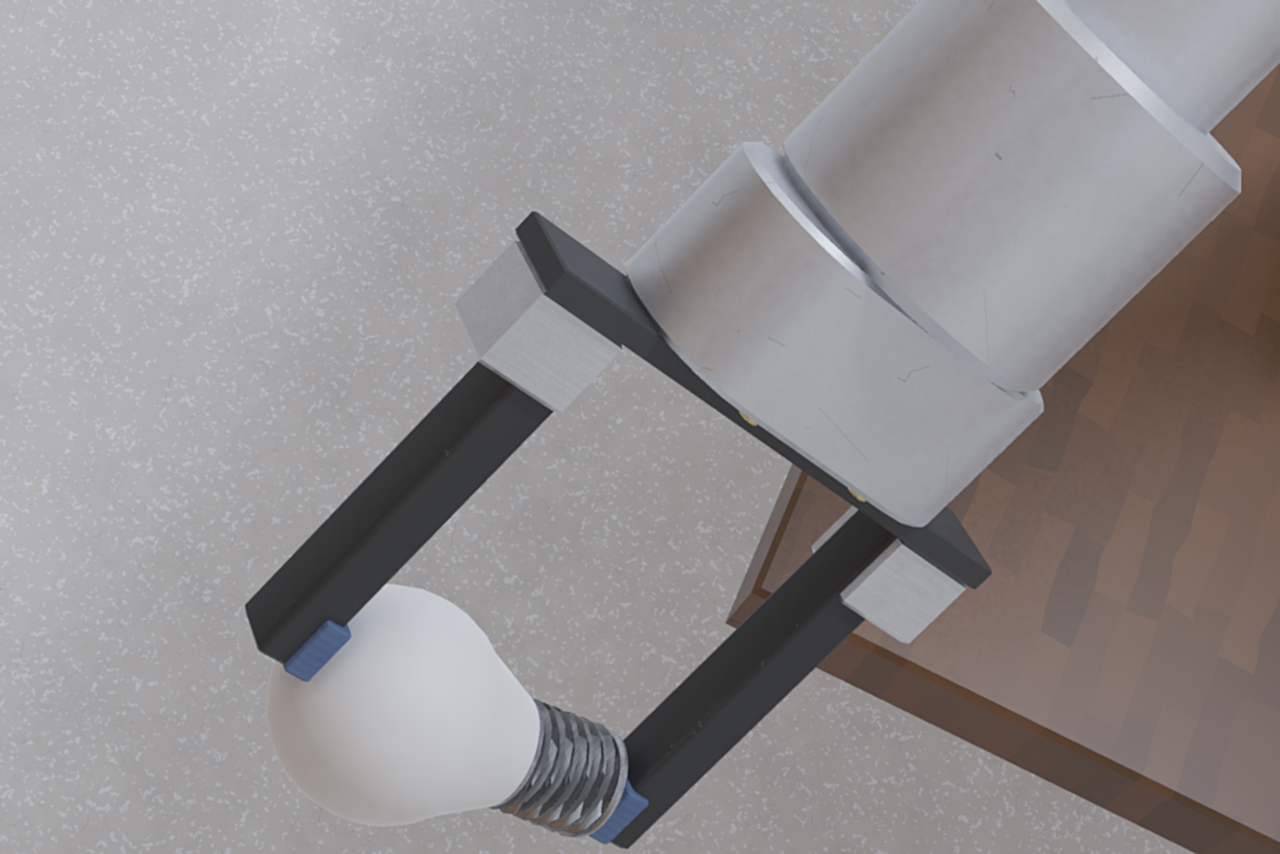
Q1. Could you estimate how far the bulb at (x=437, y=728) is from the camera?
A1. 23 in

Q2. How much distance lies between the spot at pixel (x=896, y=591) and the bulb at (x=437, y=728), point to point?
A2. 4 in

Q3. Order the spot at pixel (x=273, y=602) and the spot at pixel (x=530, y=653) by distance to the camera: which is closest?
A3. the spot at pixel (x=273, y=602)

Q4. How far away does the spot at pixel (x=642, y=819) sit from the point where this was shot?
A4. 25 in

Q5. distance from camera to the spot at pixel (x=381, y=17)?
A5. 67 in

Q6. What's the z-distance of the spot at pixel (x=592, y=833) from the camera?
A6. 25 in

Q7. What's the distance to the spot at pixel (x=547, y=410) from the camera position?
A7. 22 in

